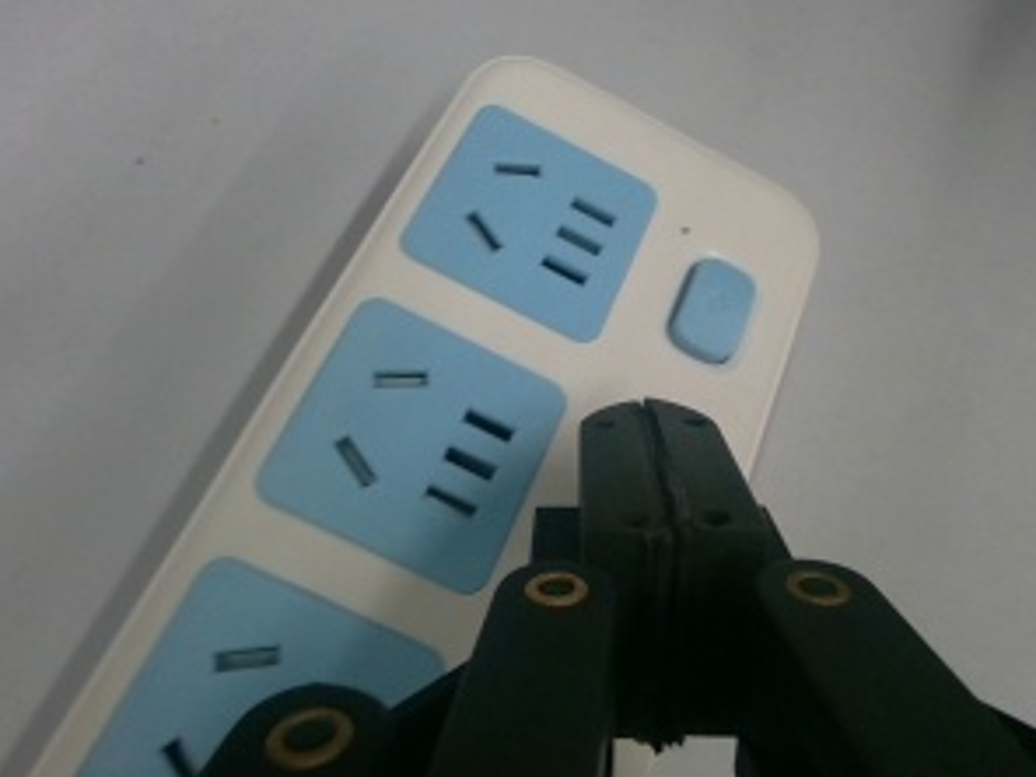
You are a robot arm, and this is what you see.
Query: What's the minimum gripper opening that fits around the blue switch (mm)? No need to be exact.
Result: 13 mm
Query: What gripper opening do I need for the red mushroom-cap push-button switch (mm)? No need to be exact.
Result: Red mushroom-cap push-button switch not visible
